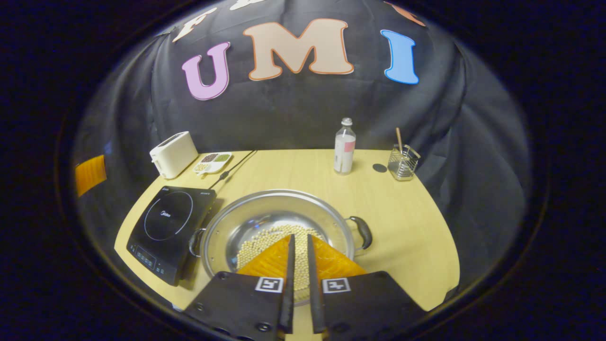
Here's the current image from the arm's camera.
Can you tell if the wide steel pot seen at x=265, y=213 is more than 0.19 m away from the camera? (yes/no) Yes.
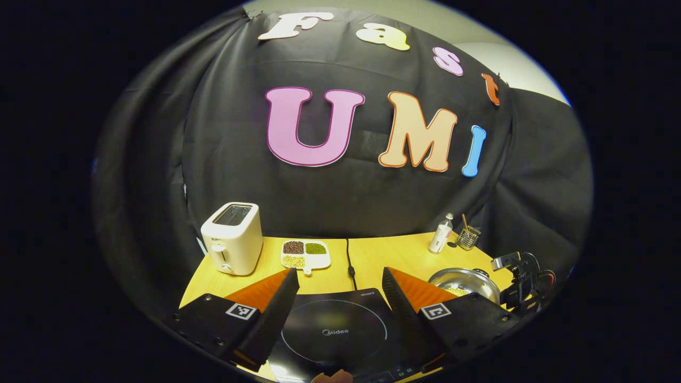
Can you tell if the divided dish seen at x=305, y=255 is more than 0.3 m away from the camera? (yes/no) Yes.
